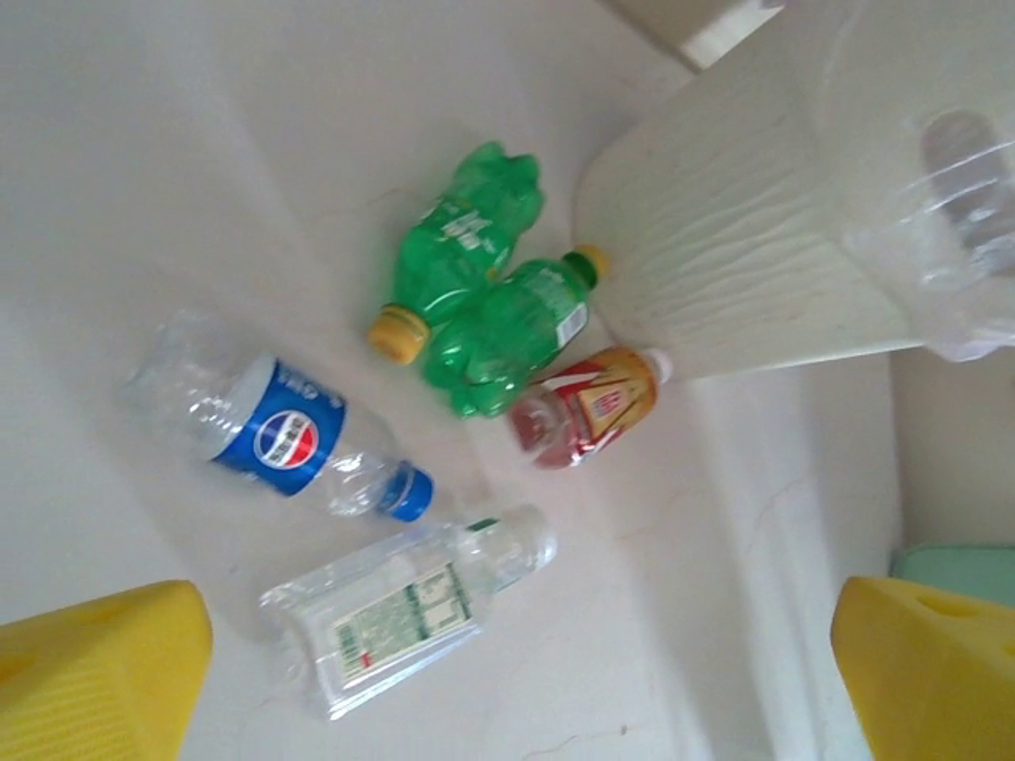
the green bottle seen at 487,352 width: 5.7 centimetres.
